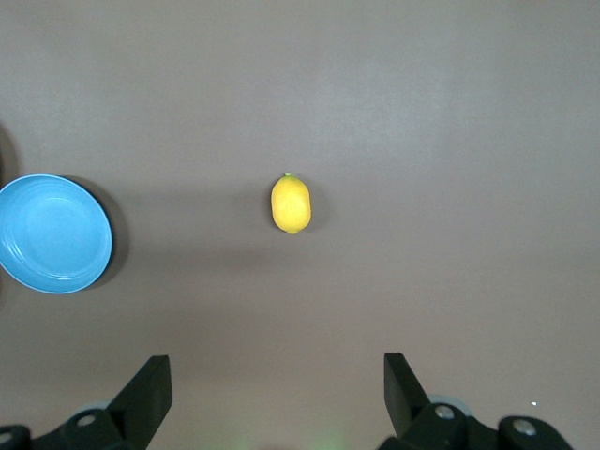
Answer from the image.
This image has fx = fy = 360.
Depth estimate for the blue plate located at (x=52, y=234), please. 59.6 cm
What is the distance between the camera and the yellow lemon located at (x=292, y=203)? 53.6 cm
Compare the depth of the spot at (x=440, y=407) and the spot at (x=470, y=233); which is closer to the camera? the spot at (x=440, y=407)
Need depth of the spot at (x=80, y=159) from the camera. 57.9 cm
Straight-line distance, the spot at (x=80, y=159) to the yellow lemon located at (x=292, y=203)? 35.3 cm
